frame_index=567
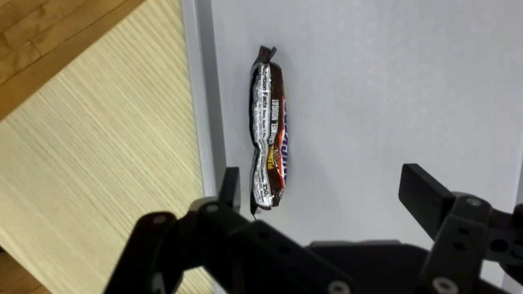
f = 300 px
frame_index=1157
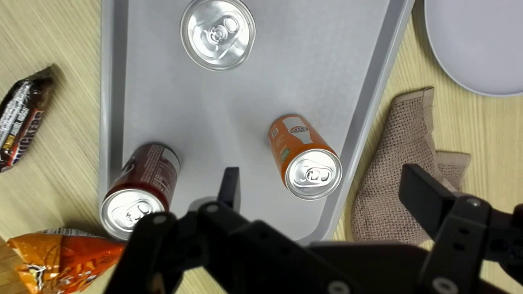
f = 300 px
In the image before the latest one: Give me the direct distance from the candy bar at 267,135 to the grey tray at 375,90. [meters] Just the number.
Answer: 0.101
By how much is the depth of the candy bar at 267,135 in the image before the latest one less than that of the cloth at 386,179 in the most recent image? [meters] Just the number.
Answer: 0.137
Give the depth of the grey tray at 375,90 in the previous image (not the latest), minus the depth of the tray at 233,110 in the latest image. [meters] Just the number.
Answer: -0.095
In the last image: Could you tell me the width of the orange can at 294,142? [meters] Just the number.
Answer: 0.054
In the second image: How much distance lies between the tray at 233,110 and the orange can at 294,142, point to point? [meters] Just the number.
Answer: 0.099
